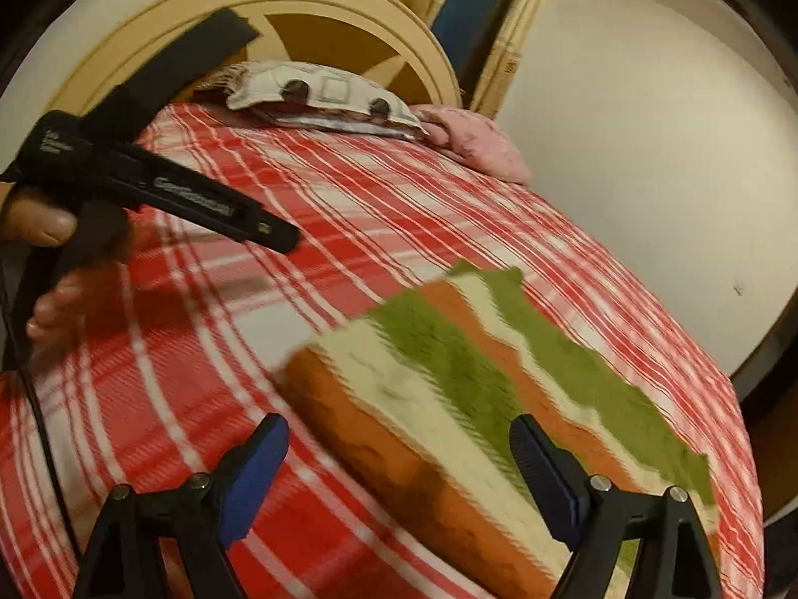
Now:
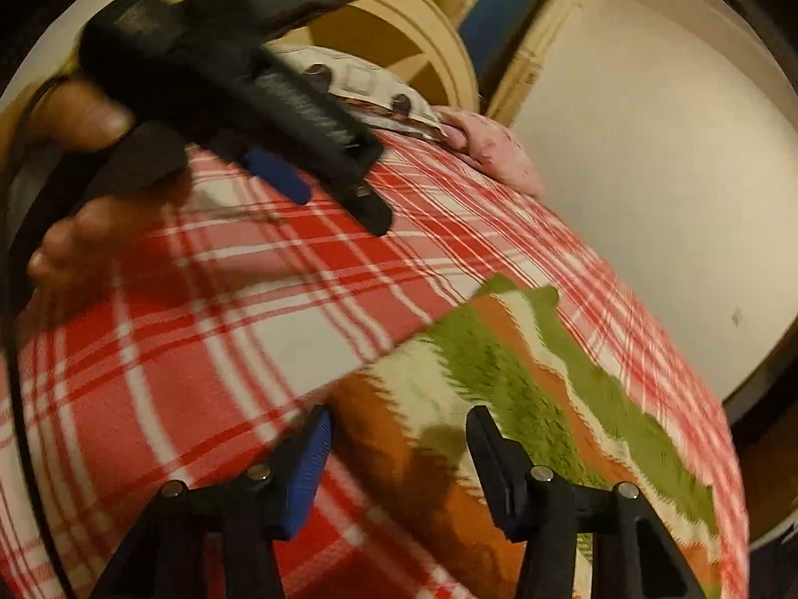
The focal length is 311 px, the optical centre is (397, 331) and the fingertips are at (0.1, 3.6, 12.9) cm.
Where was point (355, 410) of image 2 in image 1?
[305, 373]
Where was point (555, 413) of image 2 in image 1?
[500, 378]
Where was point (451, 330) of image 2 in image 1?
[393, 309]
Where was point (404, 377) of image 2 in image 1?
[343, 347]
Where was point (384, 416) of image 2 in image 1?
[326, 376]
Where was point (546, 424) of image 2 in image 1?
[487, 387]
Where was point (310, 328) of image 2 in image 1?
[278, 317]
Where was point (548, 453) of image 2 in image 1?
[491, 414]
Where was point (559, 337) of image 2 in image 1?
[522, 313]
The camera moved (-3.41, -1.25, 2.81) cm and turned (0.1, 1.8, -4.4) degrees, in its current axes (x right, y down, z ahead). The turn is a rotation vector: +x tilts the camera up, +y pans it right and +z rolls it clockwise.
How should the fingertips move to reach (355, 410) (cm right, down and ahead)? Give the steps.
In image 1: (305, 373)
Lens distortion: small
With the camera's turn undone = (305, 373) rotated by (-0.1, -1.8, 4.4) degrees = (291, 366)
Disparity in x = 291 − 355 = -64 px
Pixels from centre = 291 − 397 = -106 px
Depth = (focal length × move right − pixels from centre × move ahead) / disparity = (311 × (-3.41) − (-106) × 2.81) / (-64) = (-1060.51 − (-297.86)) / (-64) = -762.65 / (-64) = 11.9 cm
Right of the camera = (x − centre x) × depth / focal length = (355 − 397) × 11.9 / 311 = -1.6 cm
Down from the camera = (y − centre y) × depth / focal length = (410 − 331) × 11.9 / 311 = 3.0 cm
Offset = (right, down, depth) − fingertips = (-1.6, 3.0, 11.9) − (0.1, 3.6, 12.9) = (-1.7, -0.6, -1.0) cm
Would the fingertips close on that exact spot? yes
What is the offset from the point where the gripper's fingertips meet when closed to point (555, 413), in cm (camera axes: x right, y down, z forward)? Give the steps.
In image 1: (500, 378)
Lens distortion: too large to triangulate
Estimated depth ≈ 15.2 cm
Right of the camera ≈ 8.8 cm
Down from the camera ≈ 4.5 cm
Offset = (right, down, depth) − fingertips = (8.8, 4.5, 15.2) − (0.1, 3.6, 12.9) = (8.7, 0.9, 2.3) cm
Would the fingertips close on that exact spot? no
